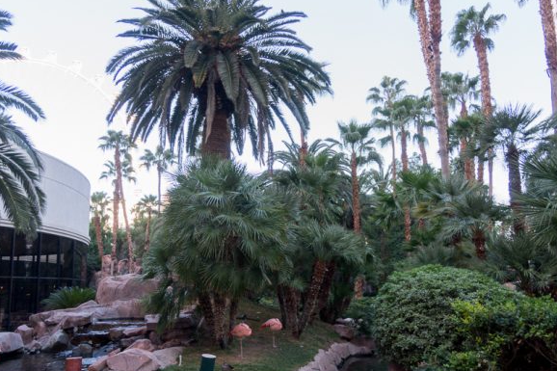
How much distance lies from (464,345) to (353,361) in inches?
364

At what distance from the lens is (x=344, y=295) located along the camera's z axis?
19.7 meters

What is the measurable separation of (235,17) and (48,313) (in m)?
13.6

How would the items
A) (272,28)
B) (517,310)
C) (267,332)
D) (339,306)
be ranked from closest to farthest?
(517,310)
(267,332)
(272,28)
(339,306)

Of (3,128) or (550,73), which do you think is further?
(550,73)

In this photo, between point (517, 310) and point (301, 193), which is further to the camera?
point (301, 193)

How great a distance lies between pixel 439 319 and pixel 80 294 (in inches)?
674

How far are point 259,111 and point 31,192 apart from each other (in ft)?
27.3

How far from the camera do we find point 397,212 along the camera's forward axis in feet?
79.9

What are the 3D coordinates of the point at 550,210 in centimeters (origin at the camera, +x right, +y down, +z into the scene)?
(480, 47, 885)

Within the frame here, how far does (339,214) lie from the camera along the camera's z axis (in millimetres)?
23323

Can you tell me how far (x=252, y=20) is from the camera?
16.9 metres

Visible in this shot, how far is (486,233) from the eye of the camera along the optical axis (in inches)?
607

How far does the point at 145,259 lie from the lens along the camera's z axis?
1322cm

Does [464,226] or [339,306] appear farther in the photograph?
[339,306]

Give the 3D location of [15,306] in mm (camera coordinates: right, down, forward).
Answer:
(-11160, 5154, 19865)

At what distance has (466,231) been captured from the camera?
1542 cm

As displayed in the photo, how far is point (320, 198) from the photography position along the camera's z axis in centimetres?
1925

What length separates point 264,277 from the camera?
1187 centimetres

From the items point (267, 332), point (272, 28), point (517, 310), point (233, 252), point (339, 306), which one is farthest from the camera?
point (339, 306)

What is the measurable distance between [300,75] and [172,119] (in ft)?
16.7

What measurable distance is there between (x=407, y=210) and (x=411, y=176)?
231 inches

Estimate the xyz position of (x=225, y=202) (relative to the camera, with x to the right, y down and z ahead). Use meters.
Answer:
(-1.27, 0.43, 11.67)
